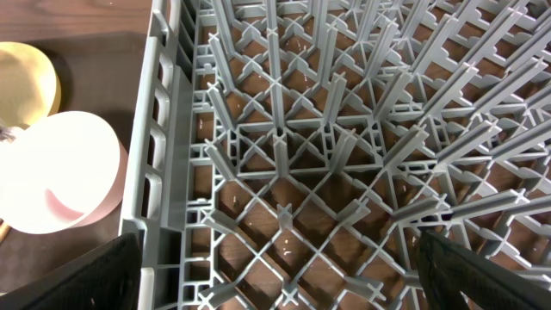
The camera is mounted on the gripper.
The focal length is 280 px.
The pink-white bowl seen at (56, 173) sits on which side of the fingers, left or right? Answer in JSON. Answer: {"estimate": "left"}
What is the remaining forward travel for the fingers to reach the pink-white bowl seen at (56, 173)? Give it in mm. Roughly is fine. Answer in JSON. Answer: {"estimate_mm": 187}
